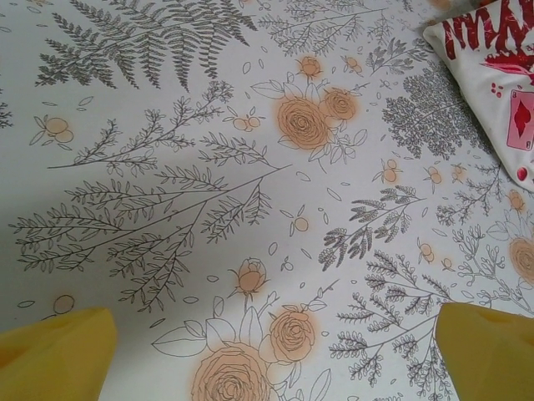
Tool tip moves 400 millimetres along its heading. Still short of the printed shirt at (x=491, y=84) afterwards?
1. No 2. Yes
1. No
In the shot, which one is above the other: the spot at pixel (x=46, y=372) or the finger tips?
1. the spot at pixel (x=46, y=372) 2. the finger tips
2. the finger tips
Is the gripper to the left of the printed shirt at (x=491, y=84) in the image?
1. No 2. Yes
2. Yes
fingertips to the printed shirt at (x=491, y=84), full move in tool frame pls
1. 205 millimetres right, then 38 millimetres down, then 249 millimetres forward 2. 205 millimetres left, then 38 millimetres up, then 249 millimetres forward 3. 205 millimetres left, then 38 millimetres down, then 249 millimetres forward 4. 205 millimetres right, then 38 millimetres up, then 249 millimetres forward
4. 205 millimetres right, then 38 millimetres up, then 249 millimetres forward
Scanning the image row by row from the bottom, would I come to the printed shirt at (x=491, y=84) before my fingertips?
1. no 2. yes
1. no
